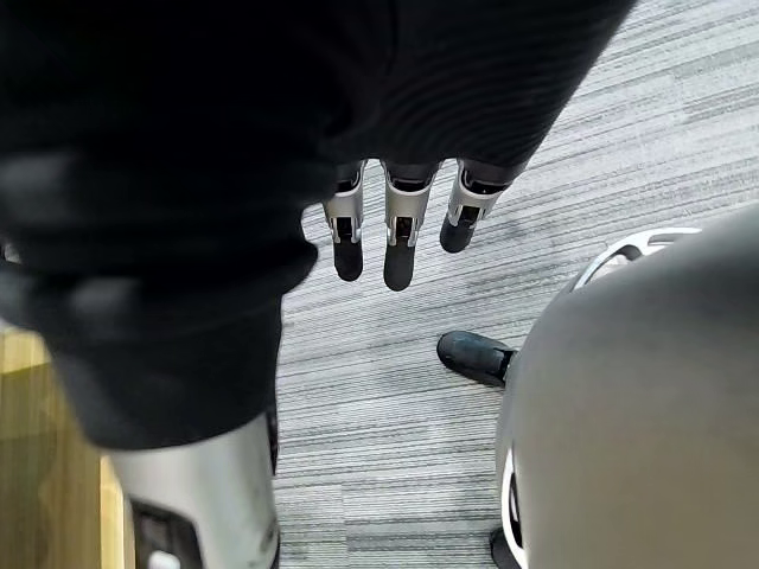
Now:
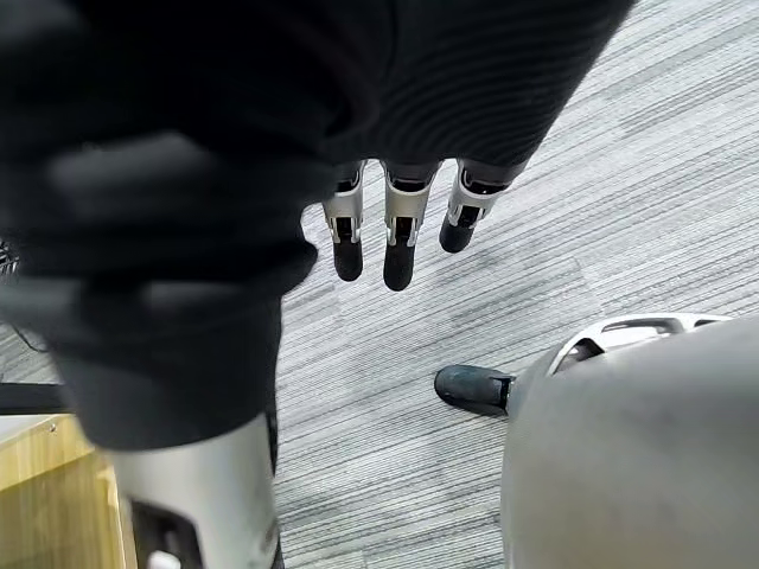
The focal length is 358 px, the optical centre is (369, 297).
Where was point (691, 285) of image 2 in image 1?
hidden
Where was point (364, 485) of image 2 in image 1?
[353, 428]
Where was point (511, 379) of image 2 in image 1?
[514, 352]
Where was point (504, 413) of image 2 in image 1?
[501, 383]
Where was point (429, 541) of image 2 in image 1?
[406, 488]
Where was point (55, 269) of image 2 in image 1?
on the gripper
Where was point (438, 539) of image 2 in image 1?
[414, 488]
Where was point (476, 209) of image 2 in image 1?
on the gripper
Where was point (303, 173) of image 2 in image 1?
on the gripper
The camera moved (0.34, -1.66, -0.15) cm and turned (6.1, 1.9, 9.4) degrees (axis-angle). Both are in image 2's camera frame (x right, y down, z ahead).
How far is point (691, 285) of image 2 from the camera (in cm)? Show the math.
Match in image 1: hidden, so can't triangulate
Depth by eye ≈ 47.7 cm
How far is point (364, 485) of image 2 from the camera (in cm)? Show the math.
Match in image 1: (353, 428)
Lens distortion: small
With the camera's turn undone = (353, 428) rotated by (-6.1, -1.9, -9.4) degrees = (366, 475)
Shift in y = 475 - 485 = -10 px
Pixels from centre = 475 - 297 = 178 px
Depth = (focal length × move down - pixels from centre × move ahead) / shift = (358 × (-1.66) - 178 × (-0.15)) / (-10) = (-594.28 - (-26.7)) / (-10) = -567.58 / (-10) = 56.8 cm
